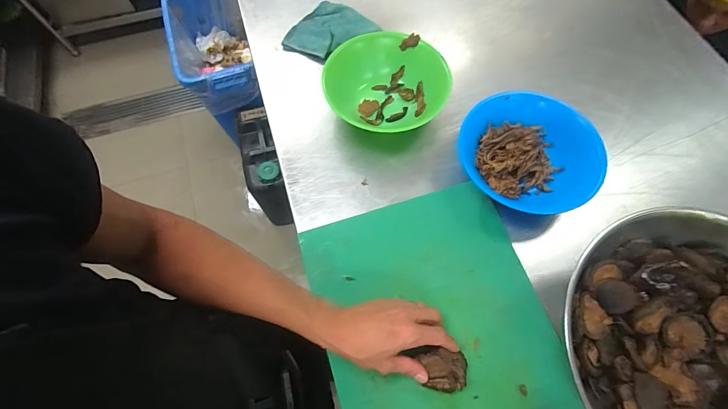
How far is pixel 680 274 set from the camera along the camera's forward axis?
439mm

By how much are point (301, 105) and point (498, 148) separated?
0.37m

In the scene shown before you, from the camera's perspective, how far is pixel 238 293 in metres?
0.38

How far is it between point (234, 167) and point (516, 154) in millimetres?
1315

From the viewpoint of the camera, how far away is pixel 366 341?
0.41m

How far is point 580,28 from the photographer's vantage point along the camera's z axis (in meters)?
0.73

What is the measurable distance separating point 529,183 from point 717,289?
10.26 inches

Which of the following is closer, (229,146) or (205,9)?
(205,9)

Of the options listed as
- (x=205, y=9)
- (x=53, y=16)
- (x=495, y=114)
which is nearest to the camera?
(x=495, y=114)

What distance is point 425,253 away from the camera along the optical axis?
0.53 meters

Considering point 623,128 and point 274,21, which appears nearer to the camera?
point 623,128

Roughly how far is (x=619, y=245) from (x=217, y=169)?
59.08 inches

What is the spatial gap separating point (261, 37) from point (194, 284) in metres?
0.57

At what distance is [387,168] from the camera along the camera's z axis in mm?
611

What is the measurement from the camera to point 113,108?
1.61 meters

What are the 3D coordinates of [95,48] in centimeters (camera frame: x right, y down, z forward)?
(-131.6, -76.7, 170.4)

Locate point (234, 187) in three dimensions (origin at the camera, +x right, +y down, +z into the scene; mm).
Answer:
(-576, -75, 1540)

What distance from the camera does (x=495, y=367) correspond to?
467mm

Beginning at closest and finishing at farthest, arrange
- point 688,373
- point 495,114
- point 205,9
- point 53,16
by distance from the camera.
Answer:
point 688,373, point 495,114, point 205,9, point 53,16

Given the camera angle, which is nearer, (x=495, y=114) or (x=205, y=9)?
(x=495, y=114)

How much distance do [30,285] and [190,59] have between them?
4.059 ft

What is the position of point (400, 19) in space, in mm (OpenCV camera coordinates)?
(81, -417, 785)

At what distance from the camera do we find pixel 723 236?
43.1cm
